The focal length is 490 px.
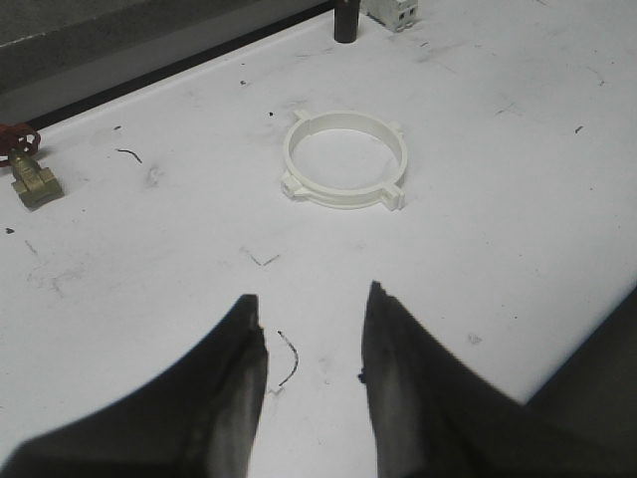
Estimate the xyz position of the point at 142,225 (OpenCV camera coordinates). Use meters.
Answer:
(-0.156, 0.008, 0.433)

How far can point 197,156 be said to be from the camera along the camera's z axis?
0.488 m

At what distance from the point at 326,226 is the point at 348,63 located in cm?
25.3

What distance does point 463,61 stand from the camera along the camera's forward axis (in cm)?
60.2

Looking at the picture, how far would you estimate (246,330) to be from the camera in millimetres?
101

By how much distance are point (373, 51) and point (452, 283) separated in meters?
0.338

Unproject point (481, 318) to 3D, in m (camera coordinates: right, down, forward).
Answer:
(0.127, 0.079, 0.384)

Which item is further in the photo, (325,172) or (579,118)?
(579,118)

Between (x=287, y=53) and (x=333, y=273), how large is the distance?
1.057 ft

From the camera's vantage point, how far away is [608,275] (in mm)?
412

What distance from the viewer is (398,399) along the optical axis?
92 mm

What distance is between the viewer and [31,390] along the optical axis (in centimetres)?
34.1

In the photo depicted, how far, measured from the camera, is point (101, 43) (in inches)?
19.21

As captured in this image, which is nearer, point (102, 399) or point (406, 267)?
point (102, 399)

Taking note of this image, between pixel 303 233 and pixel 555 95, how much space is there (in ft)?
1.149

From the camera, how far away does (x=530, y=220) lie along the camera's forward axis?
1.467 feet

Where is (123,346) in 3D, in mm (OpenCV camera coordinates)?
(-144, 95, 363)

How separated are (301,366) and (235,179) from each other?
0.196 m

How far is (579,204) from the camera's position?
0.461 metres

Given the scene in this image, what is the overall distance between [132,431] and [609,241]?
1.525 feet

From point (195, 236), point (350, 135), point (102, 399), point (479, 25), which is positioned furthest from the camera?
point (479, 25)

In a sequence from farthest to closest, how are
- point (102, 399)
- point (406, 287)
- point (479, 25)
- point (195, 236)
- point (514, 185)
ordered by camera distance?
point (479, 25)
point (514, 185)
point (195, 236)
point (406, 287)
point (102, 399)
